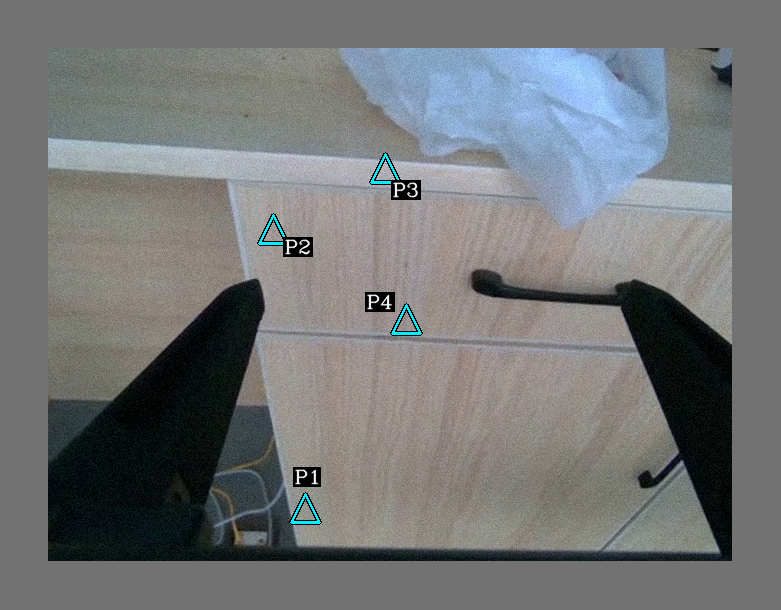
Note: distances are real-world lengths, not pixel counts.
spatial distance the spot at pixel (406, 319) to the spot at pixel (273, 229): 12.6 cm
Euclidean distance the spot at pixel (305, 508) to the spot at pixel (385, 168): 48.4 cm
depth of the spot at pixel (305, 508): 60.7 cm
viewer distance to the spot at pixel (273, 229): 32.7 cm
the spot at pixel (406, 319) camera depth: 38.1 cm
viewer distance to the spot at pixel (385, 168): 29.3 cm
